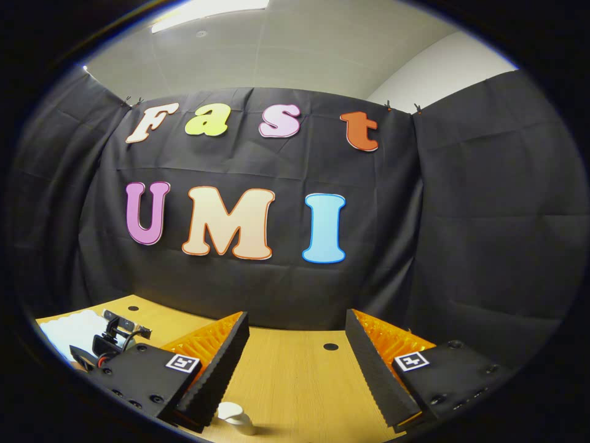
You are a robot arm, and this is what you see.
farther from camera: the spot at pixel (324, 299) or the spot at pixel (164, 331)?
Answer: That would be the spot at pixel (324, 299).
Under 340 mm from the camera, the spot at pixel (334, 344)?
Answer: no
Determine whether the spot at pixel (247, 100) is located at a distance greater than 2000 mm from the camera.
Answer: no
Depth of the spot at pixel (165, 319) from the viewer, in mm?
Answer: Maybe 630 mm.
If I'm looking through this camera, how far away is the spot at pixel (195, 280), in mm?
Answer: It's roughly 750 mm from the lens.
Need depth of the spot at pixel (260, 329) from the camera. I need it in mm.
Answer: About 754 mm from the camera.
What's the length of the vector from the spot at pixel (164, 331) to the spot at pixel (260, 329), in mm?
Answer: The distance is about 435 mm.
